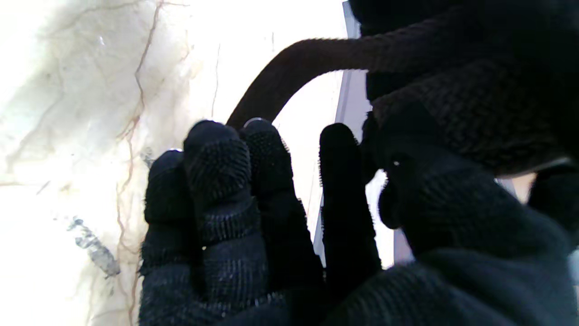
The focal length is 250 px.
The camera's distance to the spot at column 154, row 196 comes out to eight centimetres.
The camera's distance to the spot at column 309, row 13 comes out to forty-eight centimetres.
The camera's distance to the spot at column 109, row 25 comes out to fourteen centimetres.
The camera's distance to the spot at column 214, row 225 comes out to seven centimetres.
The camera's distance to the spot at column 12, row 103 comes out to ten centimetres.
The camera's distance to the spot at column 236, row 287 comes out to seven centimetres.
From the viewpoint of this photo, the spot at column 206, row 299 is seven centimetres away.
